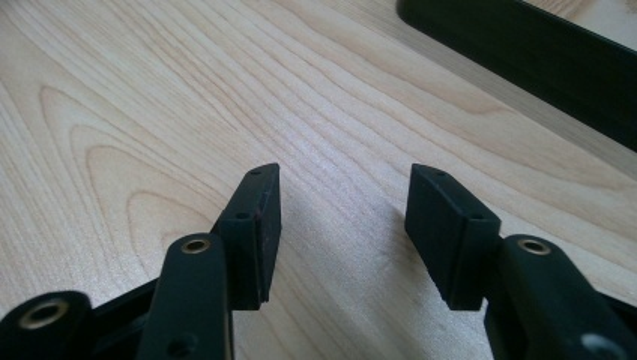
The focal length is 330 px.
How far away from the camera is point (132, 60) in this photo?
5.94 inches

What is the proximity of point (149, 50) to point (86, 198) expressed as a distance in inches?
3.12

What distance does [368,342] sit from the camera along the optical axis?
0.300 ft

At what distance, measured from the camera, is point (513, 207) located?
0.368 ft

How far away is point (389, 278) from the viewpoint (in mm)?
100

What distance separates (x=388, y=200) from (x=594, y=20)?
0.135 m

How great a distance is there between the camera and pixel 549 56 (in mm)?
124

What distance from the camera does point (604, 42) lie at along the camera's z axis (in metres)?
0.110

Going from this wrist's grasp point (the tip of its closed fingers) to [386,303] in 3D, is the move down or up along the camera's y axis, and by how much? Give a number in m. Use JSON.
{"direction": "down", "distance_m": 0.030}

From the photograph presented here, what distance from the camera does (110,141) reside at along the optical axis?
0.127m

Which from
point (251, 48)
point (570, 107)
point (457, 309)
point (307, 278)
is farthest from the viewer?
point (251, 48)

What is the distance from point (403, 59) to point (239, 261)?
122 millimetres

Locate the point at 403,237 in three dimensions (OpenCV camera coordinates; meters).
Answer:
(0.028, 0.019, 0.107)

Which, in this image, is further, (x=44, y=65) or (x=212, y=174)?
(x=44, y=65)

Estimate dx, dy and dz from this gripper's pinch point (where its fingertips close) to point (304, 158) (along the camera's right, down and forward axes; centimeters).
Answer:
(-1.4, -1.5, 1.0)

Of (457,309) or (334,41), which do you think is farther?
(334,41)

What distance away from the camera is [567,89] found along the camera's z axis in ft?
0.417

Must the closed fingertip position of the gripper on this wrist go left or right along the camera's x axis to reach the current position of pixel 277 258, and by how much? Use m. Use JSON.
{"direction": "left", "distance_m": 0.022}

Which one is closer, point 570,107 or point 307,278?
point 307,278

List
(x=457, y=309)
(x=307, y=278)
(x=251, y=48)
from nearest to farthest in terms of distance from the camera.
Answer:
(x=457, y=309) → (x=307, y=278) → (x=251, y=48)

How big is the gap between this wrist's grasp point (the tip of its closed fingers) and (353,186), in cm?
0.7

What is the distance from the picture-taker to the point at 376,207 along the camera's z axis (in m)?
0.112

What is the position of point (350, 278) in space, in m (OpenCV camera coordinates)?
(0.010, 0.030, 0.100)

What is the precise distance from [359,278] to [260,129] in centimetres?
6.8

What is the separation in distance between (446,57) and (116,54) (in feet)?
0.507

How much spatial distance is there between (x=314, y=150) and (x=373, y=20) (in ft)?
0.281

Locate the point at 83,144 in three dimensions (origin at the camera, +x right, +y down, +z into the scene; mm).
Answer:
(-91, -14, 126)
